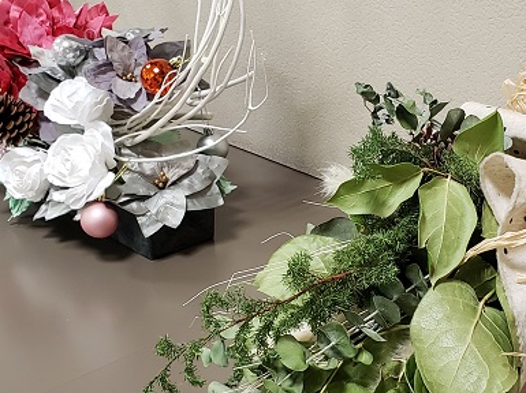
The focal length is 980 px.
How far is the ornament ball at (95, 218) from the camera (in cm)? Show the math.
Endpoints: (78, 219), (118, 219)
Physical size ≈ 3.2 cm
Size in pixels = 118 - 78 = 40 px
Distance = focal length · physical size / size in pixels = 980 · 3.2 / 40 = 78.4 cm
